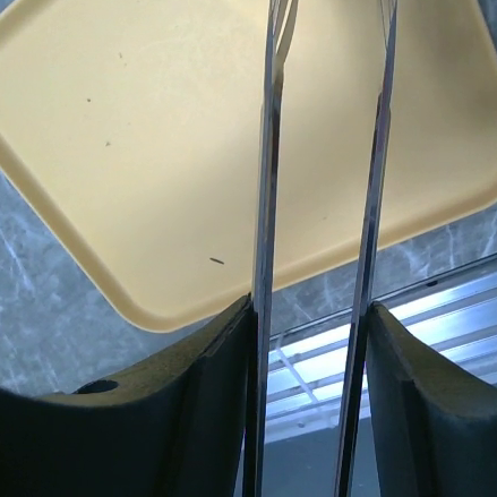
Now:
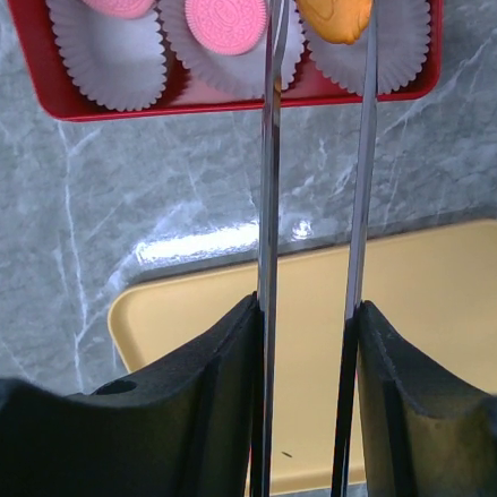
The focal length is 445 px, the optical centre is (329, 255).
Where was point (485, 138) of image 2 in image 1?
out of view
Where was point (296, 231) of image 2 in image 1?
out of view
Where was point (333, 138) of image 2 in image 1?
out of view
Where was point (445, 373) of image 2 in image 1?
on the gripper
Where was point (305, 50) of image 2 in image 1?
out of view
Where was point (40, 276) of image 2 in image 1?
out of view
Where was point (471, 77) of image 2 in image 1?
out of view
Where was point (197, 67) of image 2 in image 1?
out of view
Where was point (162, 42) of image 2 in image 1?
out of view
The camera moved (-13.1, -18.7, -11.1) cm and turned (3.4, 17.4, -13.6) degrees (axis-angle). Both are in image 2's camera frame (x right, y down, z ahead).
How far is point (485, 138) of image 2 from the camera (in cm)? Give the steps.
In image 1: out of view, so can't triangulate
Depth: about 28.4 cm
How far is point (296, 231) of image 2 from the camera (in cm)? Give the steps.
In image 1: out of view, so can't triangulate
Depth: about 30.8 cm
